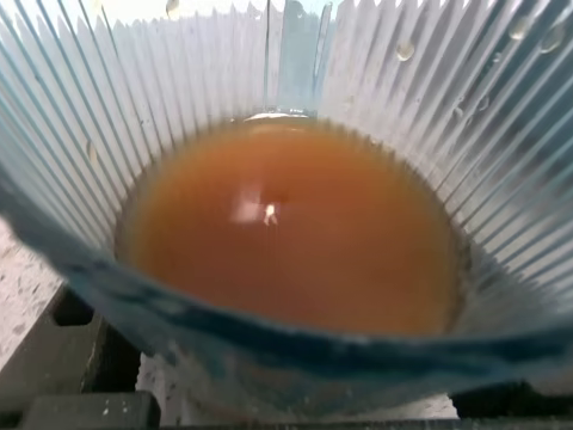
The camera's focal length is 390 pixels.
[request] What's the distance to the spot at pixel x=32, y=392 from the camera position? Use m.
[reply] 0.061
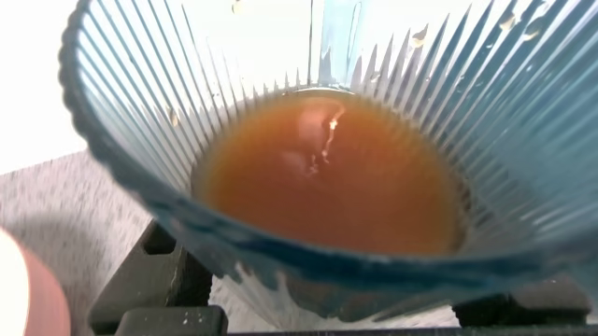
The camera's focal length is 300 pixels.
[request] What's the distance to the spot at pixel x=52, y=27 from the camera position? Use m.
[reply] 0.211
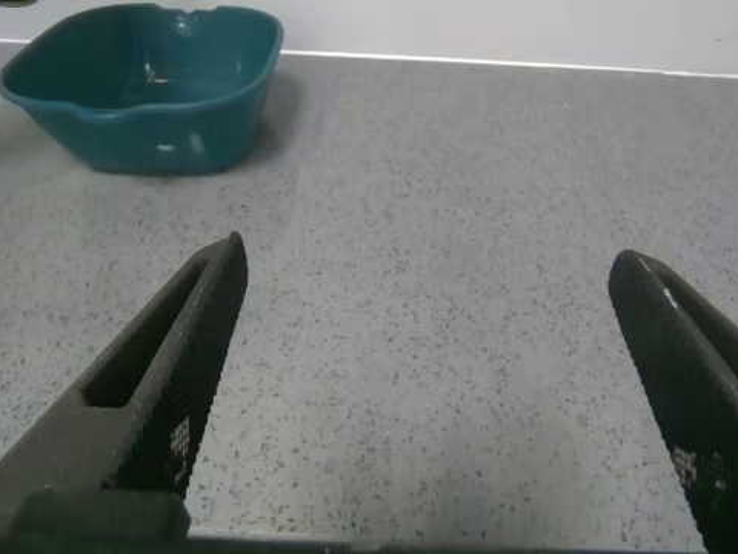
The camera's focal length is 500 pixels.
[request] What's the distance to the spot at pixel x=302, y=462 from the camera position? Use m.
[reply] 0.262
